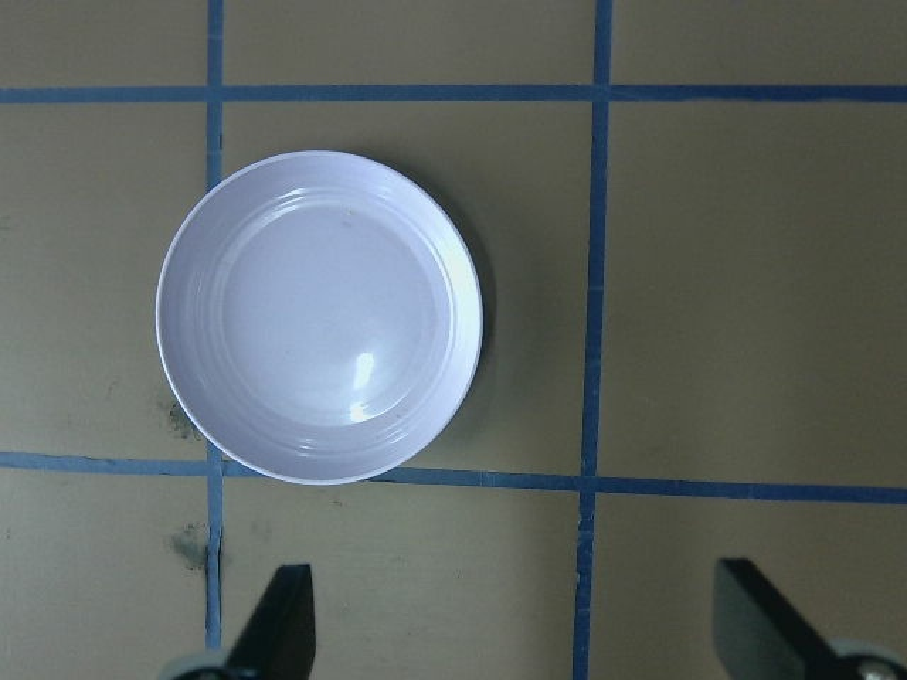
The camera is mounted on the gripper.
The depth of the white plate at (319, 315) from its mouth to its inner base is 22 mm.
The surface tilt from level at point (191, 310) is 35°.
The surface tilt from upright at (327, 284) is 89°.
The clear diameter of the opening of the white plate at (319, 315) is 191 mm.
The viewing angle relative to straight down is 6°.
